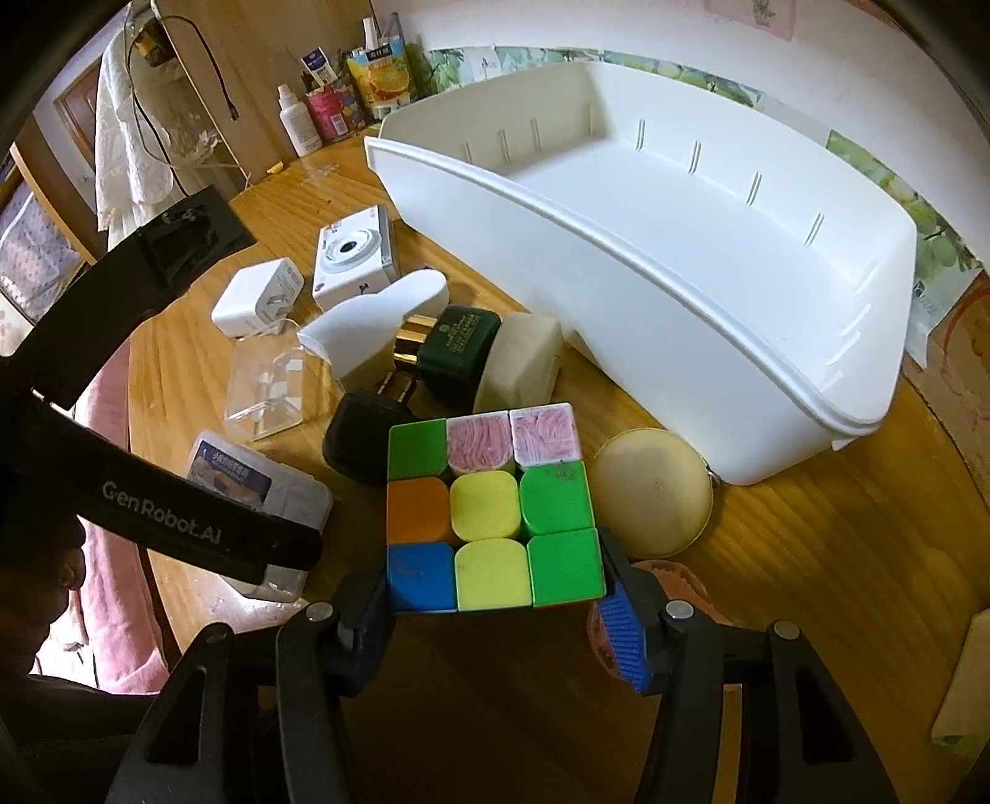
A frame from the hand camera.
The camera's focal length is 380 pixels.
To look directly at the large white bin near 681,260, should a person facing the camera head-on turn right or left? left
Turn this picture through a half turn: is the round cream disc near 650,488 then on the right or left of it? left
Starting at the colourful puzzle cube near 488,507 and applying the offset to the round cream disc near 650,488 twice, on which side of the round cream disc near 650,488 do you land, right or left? right
